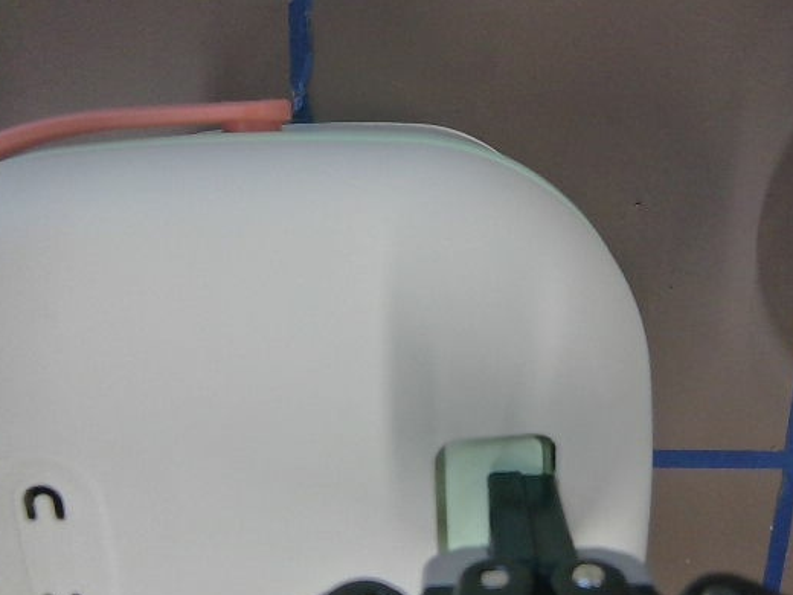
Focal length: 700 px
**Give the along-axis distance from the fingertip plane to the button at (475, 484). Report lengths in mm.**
11 mm

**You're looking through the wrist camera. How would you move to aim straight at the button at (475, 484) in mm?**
11 mm to the left / 4 mm up

